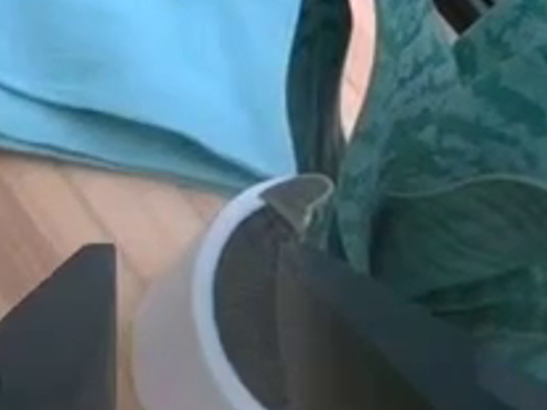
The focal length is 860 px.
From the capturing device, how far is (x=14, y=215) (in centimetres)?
32.5

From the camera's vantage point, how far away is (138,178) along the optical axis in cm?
35.4

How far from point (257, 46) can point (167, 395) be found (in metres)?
0.167

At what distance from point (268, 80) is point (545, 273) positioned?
192 millimetres

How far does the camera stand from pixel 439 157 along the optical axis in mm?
223

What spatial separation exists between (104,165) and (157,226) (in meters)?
0.033

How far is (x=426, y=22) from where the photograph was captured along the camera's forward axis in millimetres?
190

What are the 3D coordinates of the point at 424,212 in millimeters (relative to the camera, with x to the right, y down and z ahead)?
(33, 1, 201)

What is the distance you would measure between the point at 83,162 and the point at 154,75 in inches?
1.92

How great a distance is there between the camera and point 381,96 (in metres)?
0.184

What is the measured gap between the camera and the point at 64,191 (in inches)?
13.28

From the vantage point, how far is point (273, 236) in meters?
0.286

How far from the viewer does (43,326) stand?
0.256 ft

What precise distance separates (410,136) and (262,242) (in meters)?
0.083

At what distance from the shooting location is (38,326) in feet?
0.256

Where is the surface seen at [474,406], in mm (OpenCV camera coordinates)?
(15, 15, 70)

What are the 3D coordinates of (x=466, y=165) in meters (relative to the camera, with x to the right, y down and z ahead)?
(0.047, -0.010, 0.224)
